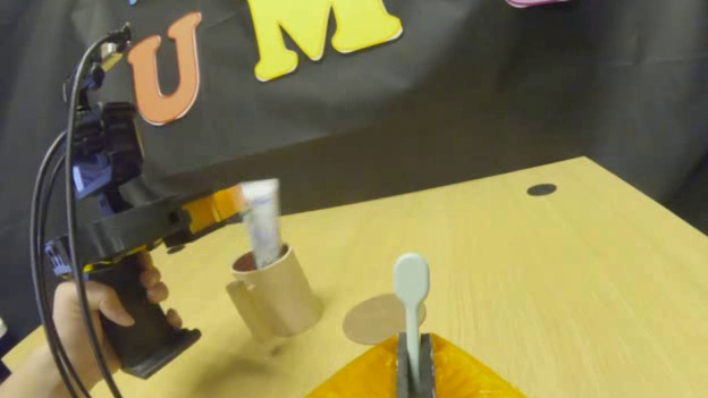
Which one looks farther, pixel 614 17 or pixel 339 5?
pixel 339 5

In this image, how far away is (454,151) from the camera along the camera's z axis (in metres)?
0.727

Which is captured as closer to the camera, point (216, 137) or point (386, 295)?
point (386, 295)

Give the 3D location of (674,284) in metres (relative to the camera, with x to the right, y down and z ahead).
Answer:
(0.285, 0.098, 0.229)

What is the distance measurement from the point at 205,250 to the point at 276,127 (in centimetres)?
36.0

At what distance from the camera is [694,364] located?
14.3 cm

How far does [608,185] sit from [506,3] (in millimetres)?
432

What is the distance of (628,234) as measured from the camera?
0.342 m

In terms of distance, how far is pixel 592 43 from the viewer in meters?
0.530

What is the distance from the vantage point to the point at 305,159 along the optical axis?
2.752 ft

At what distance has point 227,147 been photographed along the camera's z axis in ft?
2.948

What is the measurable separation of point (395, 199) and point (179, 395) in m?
0.602

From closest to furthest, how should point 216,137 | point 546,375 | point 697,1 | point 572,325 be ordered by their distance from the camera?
point 546,375, point 572,325, point 697,1, point 216,137

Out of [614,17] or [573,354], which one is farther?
[614,17]

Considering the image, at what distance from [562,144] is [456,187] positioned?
0.244 m

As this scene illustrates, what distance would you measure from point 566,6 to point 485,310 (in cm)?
63.7

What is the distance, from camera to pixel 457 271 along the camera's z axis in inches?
16.24

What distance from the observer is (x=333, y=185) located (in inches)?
33.24

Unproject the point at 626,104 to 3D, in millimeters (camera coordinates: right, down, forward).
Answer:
(526, -206, 545)

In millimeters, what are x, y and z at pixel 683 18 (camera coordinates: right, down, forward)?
(615, -394, 396)

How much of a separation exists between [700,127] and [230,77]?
1.084m

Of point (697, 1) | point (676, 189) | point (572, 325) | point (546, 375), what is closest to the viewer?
point (546, 375)

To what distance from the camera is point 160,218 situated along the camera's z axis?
0.707 feet
